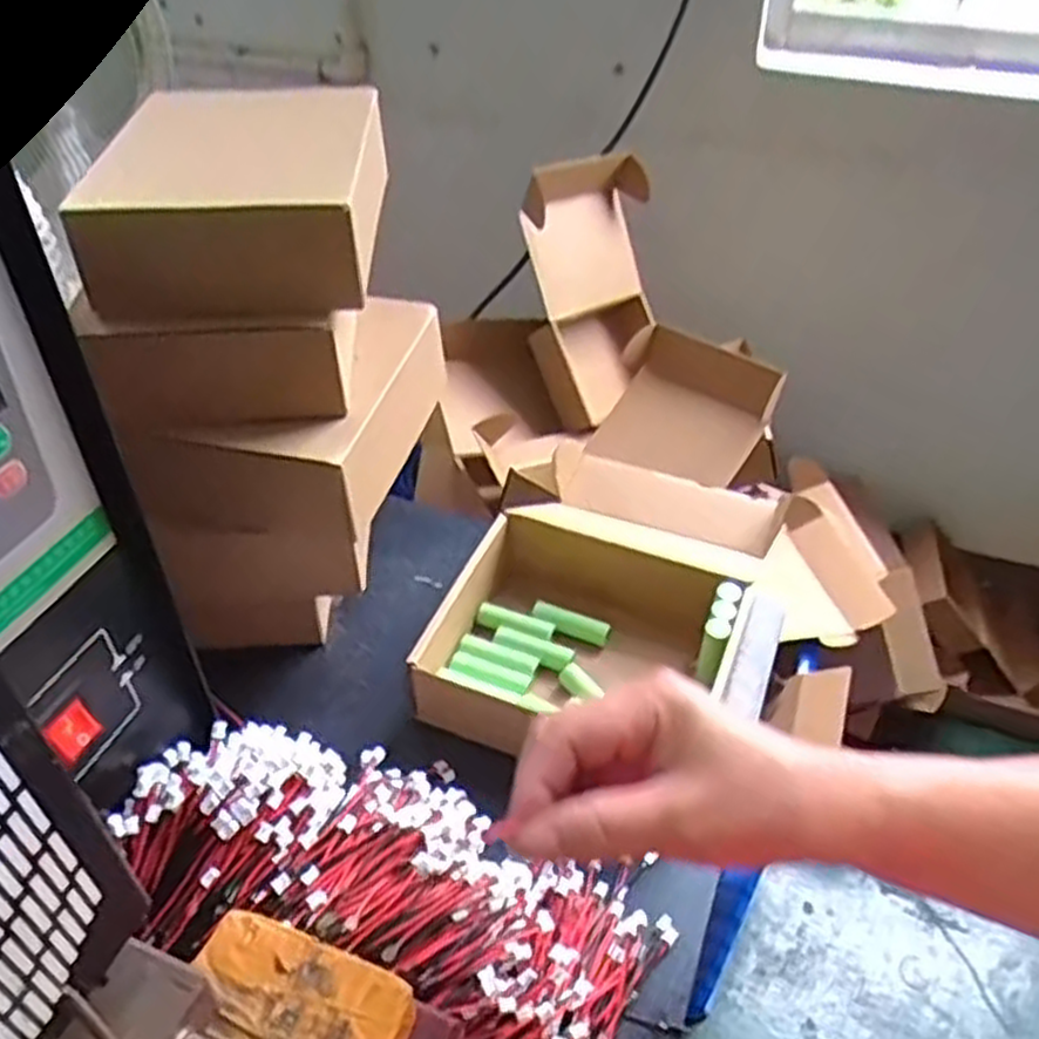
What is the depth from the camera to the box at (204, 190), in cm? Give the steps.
Opposite edges: (60, 205), (383, 203)
Physical size across the view ≈ 17.0 cm
Size in pixels = √((383 - 60)² + (205 - 203)²) = 323 px
Focal length ≈ 900 px
Depth = focal length · physical size / size in pixels = 900 · 17.0 / 323 = 47.4 cm
